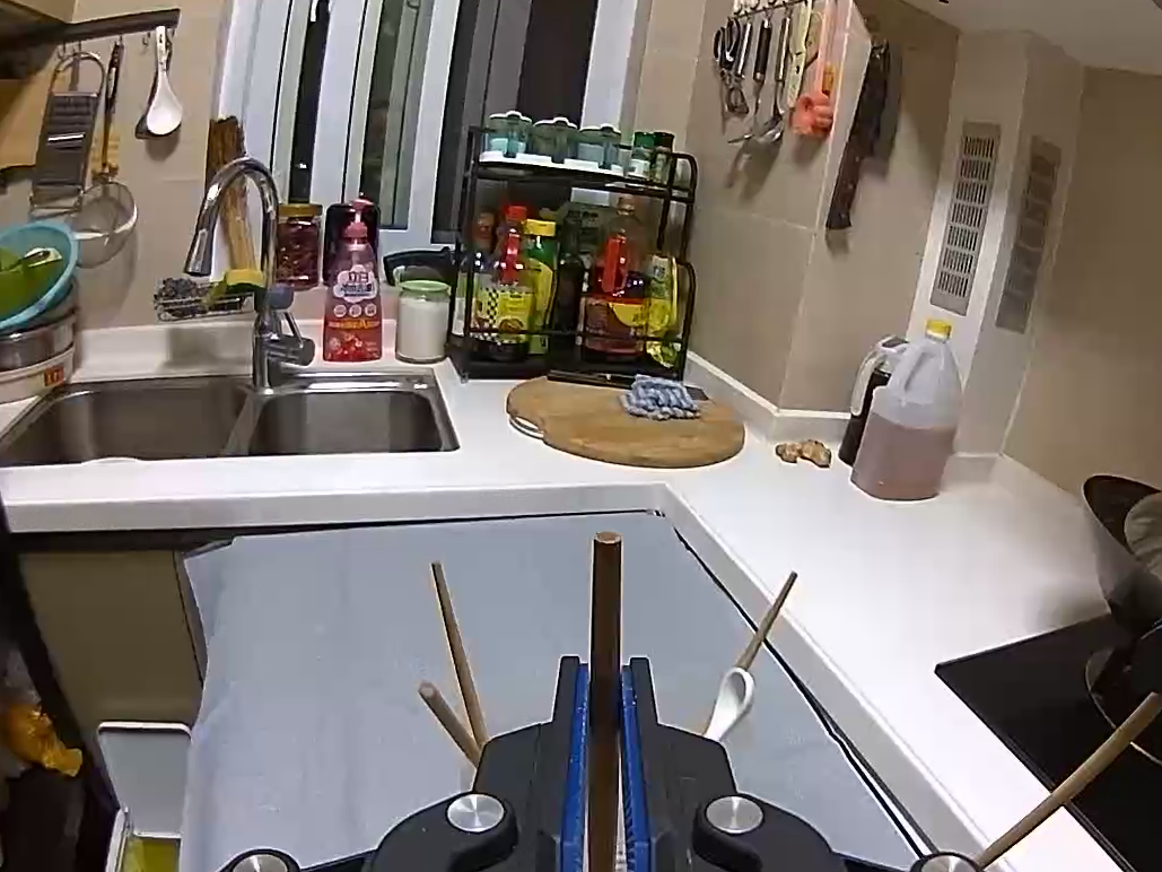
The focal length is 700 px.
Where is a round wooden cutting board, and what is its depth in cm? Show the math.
Position in the image: (577, 418)
Edges: (509, 410), (742, 442)
Size in the image = √((742 − 509)² + (442 − 410)²) = 235 px
Real size ≈ 33.1 cm
Distance from the camera = focal length × real size / size in the image = 700 × 33.1 / 235 = 98.6 cm
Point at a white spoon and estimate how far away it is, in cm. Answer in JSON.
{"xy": [740, 688], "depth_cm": 34.3}
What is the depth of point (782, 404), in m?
0.987
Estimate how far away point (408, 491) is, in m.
0.738
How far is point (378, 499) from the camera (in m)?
0.728
